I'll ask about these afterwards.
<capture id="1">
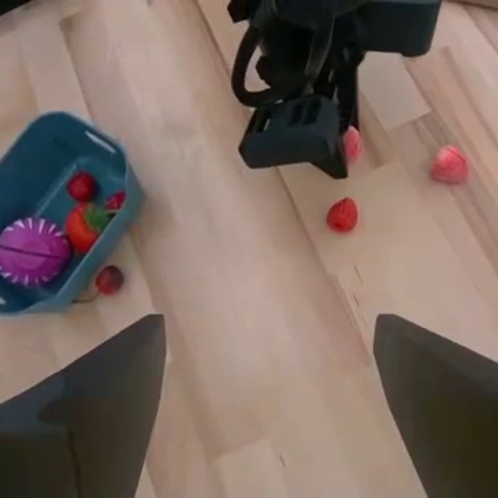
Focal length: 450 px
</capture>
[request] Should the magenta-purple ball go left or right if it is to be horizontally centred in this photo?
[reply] Right
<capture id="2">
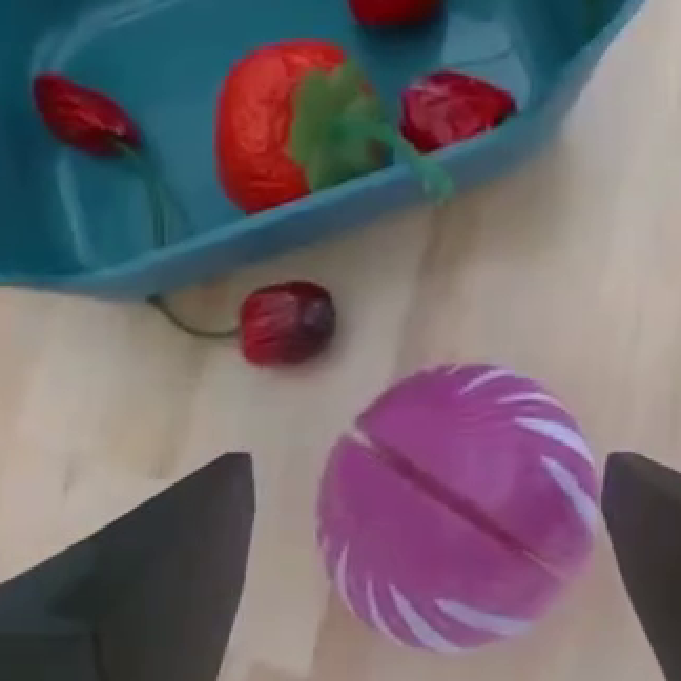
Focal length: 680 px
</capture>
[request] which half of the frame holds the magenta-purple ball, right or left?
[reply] Right
